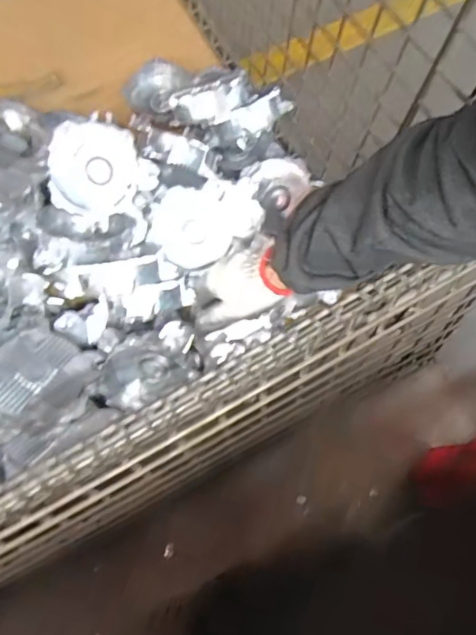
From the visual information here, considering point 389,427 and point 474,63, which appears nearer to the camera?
point 474,63

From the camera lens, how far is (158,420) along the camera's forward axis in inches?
17.19

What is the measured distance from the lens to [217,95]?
0.768 meters

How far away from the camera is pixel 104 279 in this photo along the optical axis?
2.167 ft

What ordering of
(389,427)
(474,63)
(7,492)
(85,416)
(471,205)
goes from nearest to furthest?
(471,205), (7,492), (474,63), (85,416), (389,427)

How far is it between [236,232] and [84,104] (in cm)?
47.1

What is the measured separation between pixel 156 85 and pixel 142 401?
63.8cm

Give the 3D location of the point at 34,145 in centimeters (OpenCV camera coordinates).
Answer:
(-34.2, -28.9, 83.5)

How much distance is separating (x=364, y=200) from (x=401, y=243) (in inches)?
1.81

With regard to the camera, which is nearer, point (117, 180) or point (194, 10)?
point (117, 180)

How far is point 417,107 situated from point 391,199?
25.0 centimetres

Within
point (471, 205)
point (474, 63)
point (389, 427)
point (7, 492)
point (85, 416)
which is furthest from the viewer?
point (389, 427)

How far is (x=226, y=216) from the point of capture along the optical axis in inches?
32.94

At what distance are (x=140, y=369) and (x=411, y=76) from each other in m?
0.504

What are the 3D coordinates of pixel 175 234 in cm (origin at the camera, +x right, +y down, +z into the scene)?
(-10.3, -13.7, 81.7)

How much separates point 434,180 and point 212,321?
33.0 cm

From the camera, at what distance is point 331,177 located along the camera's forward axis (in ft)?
2.670

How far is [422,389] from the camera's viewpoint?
96.2 cm

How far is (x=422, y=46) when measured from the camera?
0.509m

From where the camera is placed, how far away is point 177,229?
2.677 feet

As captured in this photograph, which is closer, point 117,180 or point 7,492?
point 7,492

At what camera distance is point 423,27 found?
49.6 cm

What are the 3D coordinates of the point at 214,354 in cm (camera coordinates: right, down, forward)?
(-3.3, 5.3, 70.6)
